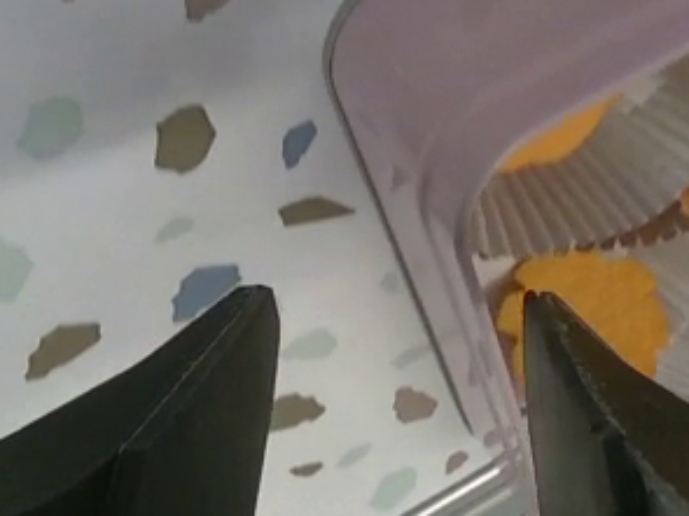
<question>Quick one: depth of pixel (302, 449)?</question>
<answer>10.5 inches from the camera.</answer>
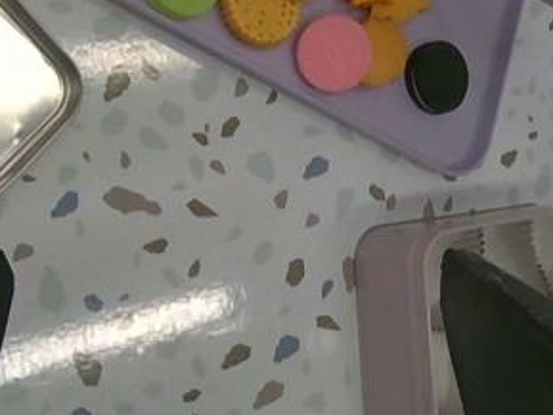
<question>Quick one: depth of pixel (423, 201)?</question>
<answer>18.9 inches from the camera.</answer>
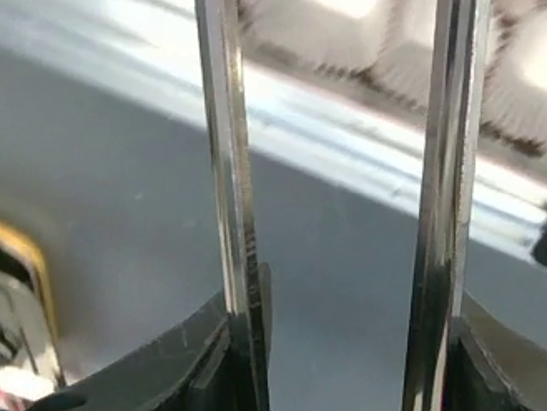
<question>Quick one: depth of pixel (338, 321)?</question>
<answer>19.5 inches from the camera.</answer>
